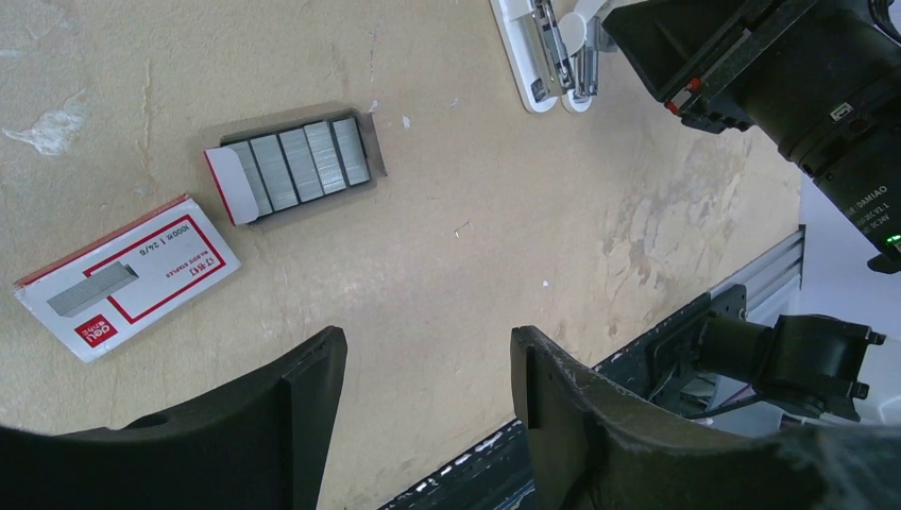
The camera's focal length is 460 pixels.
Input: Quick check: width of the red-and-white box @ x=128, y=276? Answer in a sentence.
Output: A gripper closing on the red-and-white box @ x=128, y=276 needs an opening of about 0.038 metres.
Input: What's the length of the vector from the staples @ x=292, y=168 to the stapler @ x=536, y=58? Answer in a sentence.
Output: The actual distance between the staples @ x=292, y=168 and the stapler @ x=536, y=58 is close to 0.176 metres.
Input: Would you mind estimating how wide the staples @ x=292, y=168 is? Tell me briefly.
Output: The staples @ x=292, y=168 have a width of 0.039 metres.
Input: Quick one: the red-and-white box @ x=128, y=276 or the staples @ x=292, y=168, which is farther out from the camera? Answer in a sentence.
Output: Comparing how far the staples @ x=292, y=168 and the red-and-white box @ x=128, y=276 are from the camera, the farther is the staples.
